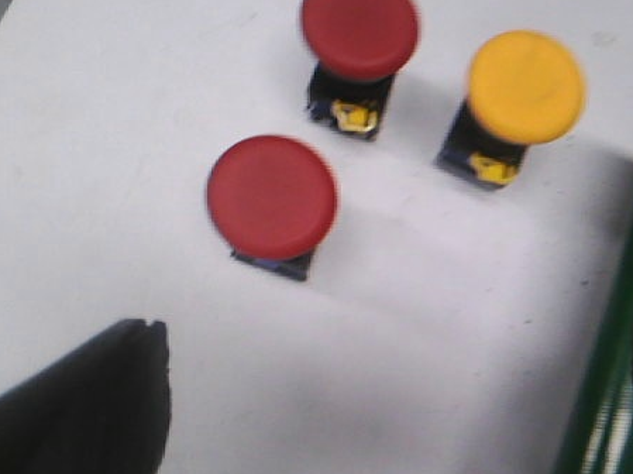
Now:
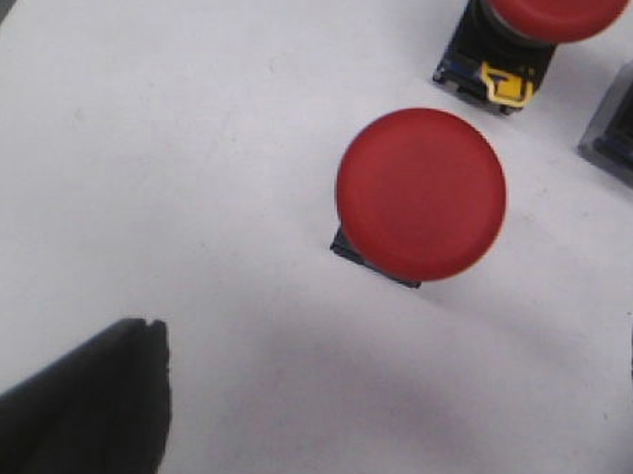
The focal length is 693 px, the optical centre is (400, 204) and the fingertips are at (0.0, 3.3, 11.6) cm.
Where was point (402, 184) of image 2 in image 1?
[254, 190]
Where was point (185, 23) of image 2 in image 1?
[102, 91]
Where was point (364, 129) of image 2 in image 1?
[223, 154]
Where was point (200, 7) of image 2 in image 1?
[114, 78]
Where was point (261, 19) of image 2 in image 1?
[164, 83]
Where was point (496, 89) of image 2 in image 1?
[348, 119]
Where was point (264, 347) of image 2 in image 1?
[188, 345]
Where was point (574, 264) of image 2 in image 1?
[440, 254]
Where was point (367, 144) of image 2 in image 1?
[225, 164]
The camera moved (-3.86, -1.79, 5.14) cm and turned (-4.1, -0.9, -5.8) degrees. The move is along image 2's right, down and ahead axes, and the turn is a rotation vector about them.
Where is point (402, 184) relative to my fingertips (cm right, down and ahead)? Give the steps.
Match in image 1: (254, 190)
Lens distortion: small
With the camera's turn undone = (254, 190) rotated by (4.1, 0.9, 5.8) degrees = (269, 126)
Parallax in x = 269 − 402 = -133 px
Pixels from centre = 269 − 400 = -131 px
Depth = (focal length × move right − pixels from centre × move ahead) / parallax = (693 × (-3.86) − (-131) × 5.14) / (-133) = (-2674.98 − (-673.34)) / (-133) = -2001.64 / (-133) = 15.0 cm
Right of the camera = (x − centre x) × depth / focal length = (402 − 400) × 15.0 / 693 = 0.0 cm
Down from the camera = (y − centre y) × depth / focal length = (184 − 204) × 15.0 / 693 = -0.4 cm
Offset = (right, down, depth) − fingertips = (0.0, -0.4, 15.0) − (0.0, 3.3, 11.6) = (0.0, -3.7, 3.4) cm
Between the fingers? no
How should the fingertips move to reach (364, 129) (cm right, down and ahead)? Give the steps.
Match in image 1: (223, 154)
Lens distortion: small
With the camera's turn undone = (223, 154) rotated by (4.1, 0.9, 5.8) degrees = (242, 87)
Parallax in x = 242 − 364 = -122 px
Pixels from centre = 242 − 400 = -158 px
Depth = (focal length × move right − pixels from centre × move ahead) / parallax = (693 × (-3.86) − (-158) × 5.14) / (-122) = (-2674.98 − (-812.12)) / (-122) = -1862.86 / (-122) = 15.3 cm
Right of the camera = (x − centre x) × depth / focal length = (364 − 400) × 15.3 / 693 = -0.8 cm
Down from the camera = (y − centre y) × depth / focal length = (129 − 204) × 15.3 / 693 = -1.7 cm
Offset = (right, down, depth) − fingertips = (-0.8, -1.7, 15.3) − (0.0, 3.3, 11.6) = (-0.8, -5.0, 3.7) cm
Between the fingers? no
